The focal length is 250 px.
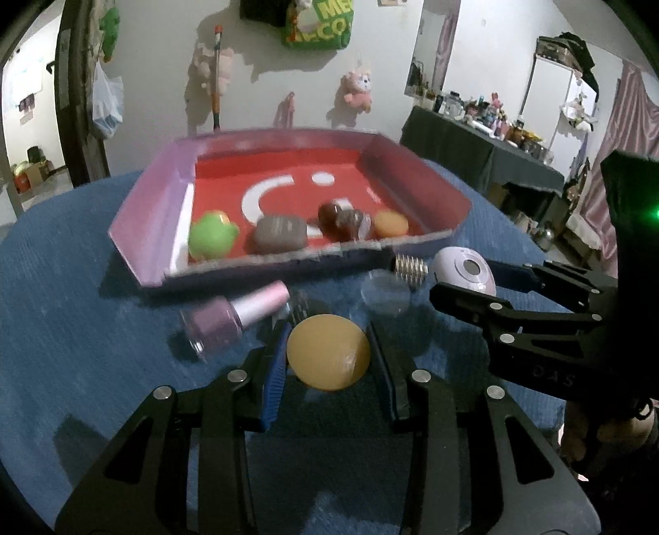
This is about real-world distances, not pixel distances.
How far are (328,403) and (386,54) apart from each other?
160.5cm

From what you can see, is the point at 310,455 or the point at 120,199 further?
the point at 120,199

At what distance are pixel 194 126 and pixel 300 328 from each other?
4.536 feet

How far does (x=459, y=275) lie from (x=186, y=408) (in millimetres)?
163

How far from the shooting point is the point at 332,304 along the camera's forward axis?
0.200m

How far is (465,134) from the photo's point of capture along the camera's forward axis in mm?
1025

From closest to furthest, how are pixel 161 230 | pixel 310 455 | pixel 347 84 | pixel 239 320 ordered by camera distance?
1. pixel 310 455
2. pixel 239 320
3. pixel 161 230
4. pixel 347 84

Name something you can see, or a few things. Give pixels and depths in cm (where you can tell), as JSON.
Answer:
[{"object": "orange ball", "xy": [328, 353], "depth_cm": 10.8}, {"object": "red floor", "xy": [221, 184], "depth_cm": 31.4}, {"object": "clear light bulb", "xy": [396, 280]}, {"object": "purple nail polish bottle", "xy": [233, 317], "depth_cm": 14.9}, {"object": "cluttered dark table", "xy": [486, 144], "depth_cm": 92.0}]

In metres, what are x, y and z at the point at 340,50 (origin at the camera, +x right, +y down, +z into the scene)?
(0.070, -1.121, 0.998)

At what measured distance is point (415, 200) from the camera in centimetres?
31.5

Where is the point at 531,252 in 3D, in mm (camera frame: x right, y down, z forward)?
(328, -17, 311)

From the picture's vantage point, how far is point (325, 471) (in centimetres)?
10.9

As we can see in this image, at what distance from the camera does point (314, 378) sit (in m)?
0.100

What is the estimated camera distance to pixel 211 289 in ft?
0.624

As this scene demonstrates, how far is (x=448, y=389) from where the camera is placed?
66 mm

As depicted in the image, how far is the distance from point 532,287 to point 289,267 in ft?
0.605

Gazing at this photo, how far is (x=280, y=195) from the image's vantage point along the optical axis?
0.309m

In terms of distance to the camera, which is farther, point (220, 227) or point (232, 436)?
point (220, 227)
